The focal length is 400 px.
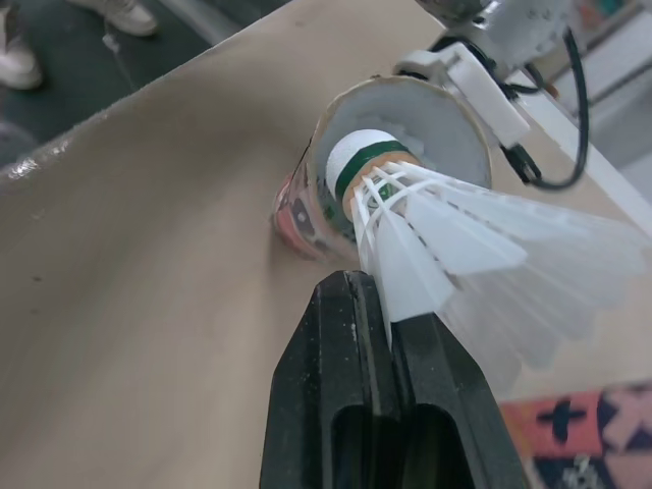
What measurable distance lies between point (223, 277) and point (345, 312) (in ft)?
0.576

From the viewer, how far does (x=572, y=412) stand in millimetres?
225

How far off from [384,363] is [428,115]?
0.111m

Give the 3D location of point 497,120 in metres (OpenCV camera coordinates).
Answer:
(0.078, -0.057, 0.183)

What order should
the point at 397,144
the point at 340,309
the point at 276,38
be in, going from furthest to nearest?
the point at 276,38 > the point at 397,144 > the point at 340,309

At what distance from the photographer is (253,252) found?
0.817ft

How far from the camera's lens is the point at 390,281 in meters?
0.073

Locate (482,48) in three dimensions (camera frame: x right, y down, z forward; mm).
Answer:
(92, -118, 239)

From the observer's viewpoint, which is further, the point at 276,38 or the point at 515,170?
the point at 276,38

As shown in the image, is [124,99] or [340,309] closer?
[340,309]

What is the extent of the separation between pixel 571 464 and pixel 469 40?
0.247m

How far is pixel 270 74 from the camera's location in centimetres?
32.3

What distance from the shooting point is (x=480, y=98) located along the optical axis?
0.183 meters

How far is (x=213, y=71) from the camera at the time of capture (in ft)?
0.961

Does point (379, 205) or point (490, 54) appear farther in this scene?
point (490, 54)

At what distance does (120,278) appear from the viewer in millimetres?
204

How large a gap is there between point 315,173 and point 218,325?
119 millimetres

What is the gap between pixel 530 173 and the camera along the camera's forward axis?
21.5 cm

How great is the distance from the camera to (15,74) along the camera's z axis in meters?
0.982

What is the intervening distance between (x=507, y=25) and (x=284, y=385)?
0.261m

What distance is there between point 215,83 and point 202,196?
9.8 centimetres

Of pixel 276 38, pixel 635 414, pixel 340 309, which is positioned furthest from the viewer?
pixel 276 38

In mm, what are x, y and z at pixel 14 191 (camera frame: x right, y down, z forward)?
(-157, -27, 197)
